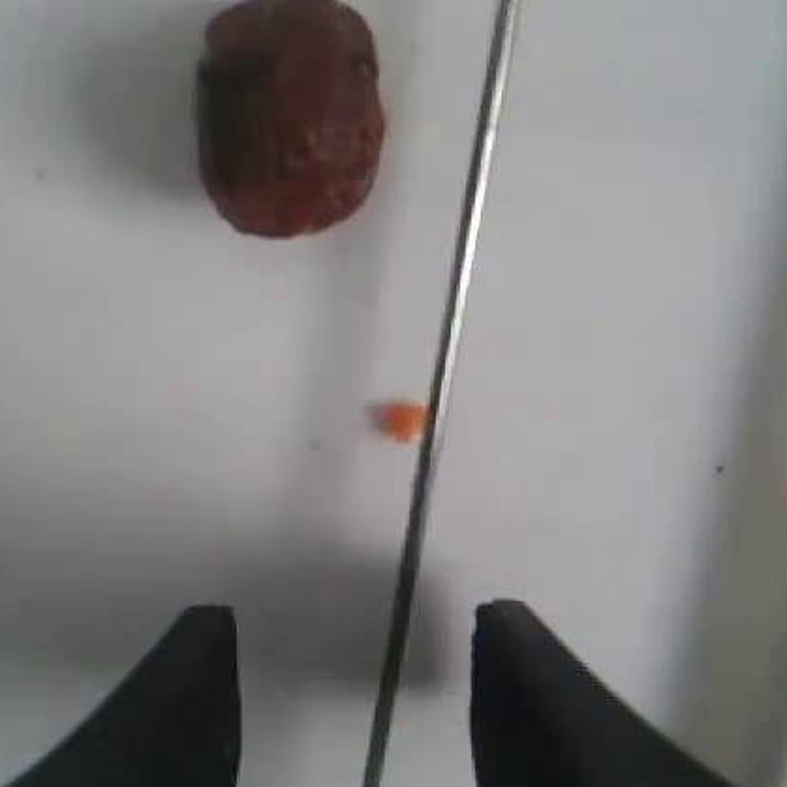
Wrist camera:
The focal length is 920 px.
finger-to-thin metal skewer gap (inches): 0.6
